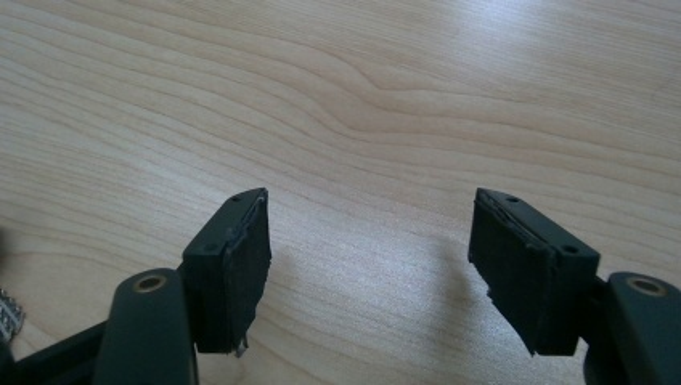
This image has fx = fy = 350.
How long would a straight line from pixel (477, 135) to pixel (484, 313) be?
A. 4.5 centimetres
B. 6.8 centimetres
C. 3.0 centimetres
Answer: B
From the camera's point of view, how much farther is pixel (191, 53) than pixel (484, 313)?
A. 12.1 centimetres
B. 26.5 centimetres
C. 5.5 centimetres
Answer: C
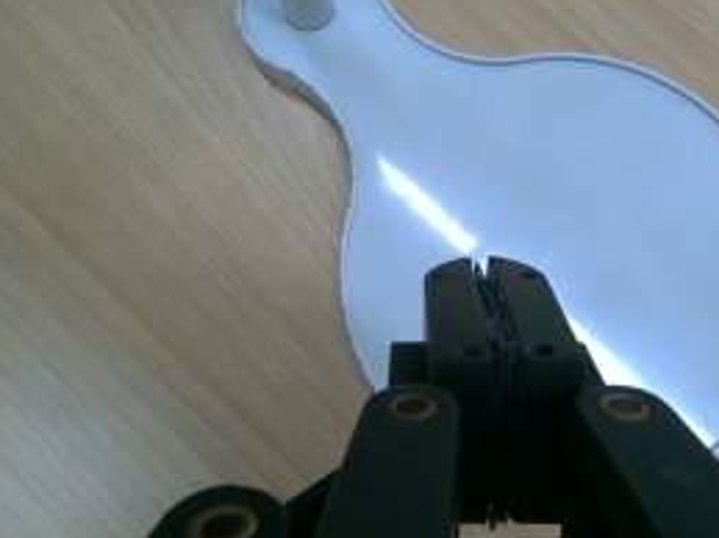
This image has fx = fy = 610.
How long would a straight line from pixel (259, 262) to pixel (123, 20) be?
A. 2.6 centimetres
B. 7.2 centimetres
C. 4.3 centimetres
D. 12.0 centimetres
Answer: D
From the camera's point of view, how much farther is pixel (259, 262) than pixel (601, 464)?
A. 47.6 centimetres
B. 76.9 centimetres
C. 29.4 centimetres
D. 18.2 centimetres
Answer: D
